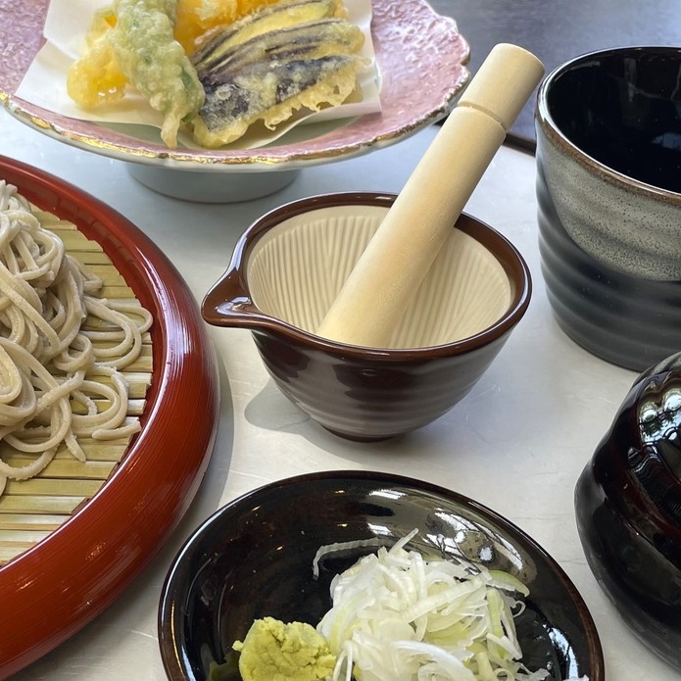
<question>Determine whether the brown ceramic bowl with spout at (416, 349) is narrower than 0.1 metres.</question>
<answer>Yep</answer>
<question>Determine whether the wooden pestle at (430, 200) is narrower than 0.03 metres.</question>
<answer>Yep</answer>
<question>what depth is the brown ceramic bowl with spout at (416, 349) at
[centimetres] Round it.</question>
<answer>Roughly 32 centimetres</answer>
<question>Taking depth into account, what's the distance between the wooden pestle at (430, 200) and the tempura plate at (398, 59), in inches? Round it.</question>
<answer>Roughly 5 inches</answer>
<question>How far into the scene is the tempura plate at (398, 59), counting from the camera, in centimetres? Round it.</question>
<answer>Roughly 45 centimetres</answer>
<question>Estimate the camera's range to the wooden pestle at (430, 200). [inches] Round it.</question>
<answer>Roughly 14 inches</answer>
